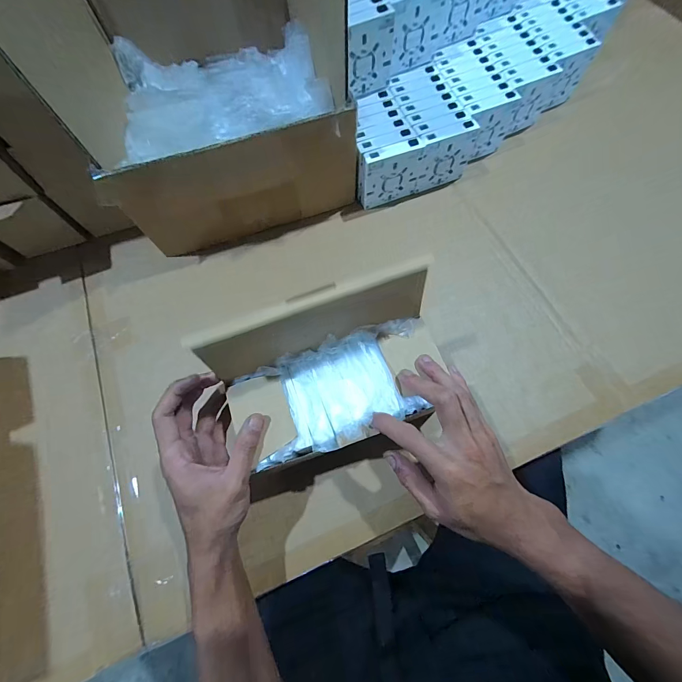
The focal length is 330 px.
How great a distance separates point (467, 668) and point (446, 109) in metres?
0.681

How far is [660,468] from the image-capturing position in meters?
0.995

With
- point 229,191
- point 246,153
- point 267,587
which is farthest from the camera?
point 229,191

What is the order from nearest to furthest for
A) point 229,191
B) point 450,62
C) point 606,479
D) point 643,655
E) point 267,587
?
point 643,655 → point 267,587 → point 229,191 → point 450,62 → point 606,479

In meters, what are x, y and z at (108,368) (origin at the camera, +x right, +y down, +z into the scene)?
(-0.310, 0.037, 0.434)

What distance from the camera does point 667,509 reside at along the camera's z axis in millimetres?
965

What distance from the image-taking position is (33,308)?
0.456 metres

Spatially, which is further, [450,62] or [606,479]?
[606,479]

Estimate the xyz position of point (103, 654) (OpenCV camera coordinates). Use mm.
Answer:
(-230, 303, 314)

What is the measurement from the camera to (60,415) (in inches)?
16.02

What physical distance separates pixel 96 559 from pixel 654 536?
136.1 cm

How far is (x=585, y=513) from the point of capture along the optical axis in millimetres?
982

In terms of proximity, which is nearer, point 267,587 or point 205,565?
point 205,565

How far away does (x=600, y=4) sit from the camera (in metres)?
0.529

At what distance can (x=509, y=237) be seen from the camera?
48.5cm

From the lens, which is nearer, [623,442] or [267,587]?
[267,587]

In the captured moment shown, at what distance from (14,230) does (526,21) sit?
0.840 metres

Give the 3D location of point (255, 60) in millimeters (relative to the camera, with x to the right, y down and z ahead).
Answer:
(-135, -445, 515)

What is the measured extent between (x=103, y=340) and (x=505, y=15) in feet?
2.622

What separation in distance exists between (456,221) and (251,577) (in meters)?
0.528

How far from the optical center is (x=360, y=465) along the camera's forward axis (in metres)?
0.378

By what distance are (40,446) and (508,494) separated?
517 millimetres

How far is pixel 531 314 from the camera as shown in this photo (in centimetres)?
44.4
